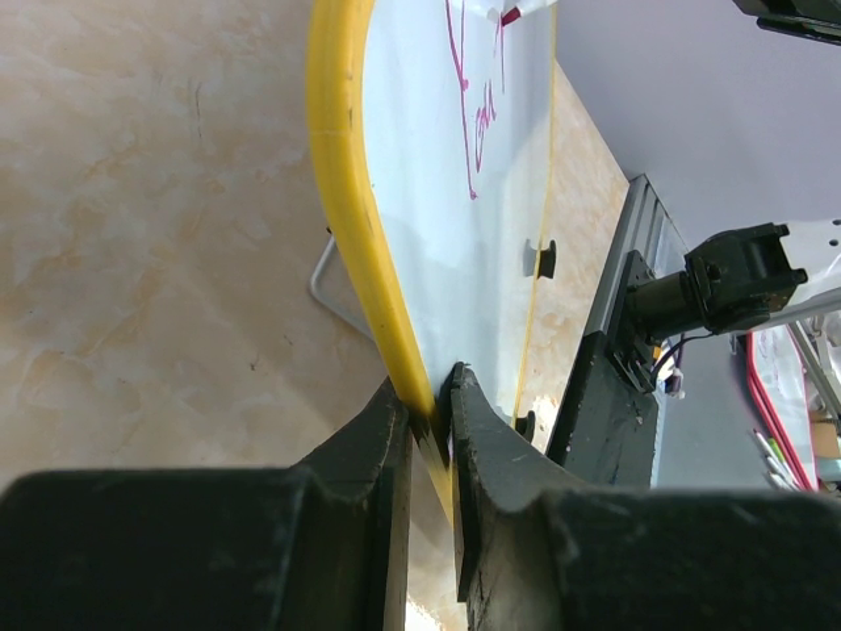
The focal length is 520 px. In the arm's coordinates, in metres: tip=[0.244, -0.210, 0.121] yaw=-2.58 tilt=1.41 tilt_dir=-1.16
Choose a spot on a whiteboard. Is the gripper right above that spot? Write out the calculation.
Whiteboard: pixel (456, 86)
Where the gripper would land: (258, 449)
Gap right in the image: about -0.035 m (measured parallel to the ground, though from here the point appears right of the landing spot)
Gap up in the image: about 0.052 m
Image right, in the arm's axes = (cos(yaw), sin(yaw)) = (cos(-2.58), sin(-2.58)) = (-0.846, -0.533)
Image up, in the arm's axes = (-sin(yaw), cos(yaw)) = (0.533, -0.846)
Move = gap right * image right + gap up * image up = -0.035 * (-0.846, -0.533) + 0.052 * (0.533, -0.846) = (0.057, -0.025) m
Target = tip + move = (0.244, -0.210) + (0.057, -0.025) = (0.301, -0.235) m
Length of the move = sqrt(0.057^2 + (-0.025)^2) = 0.062 m
Lined up (within 0.02 m)? 0.062 >= 0.02, so no
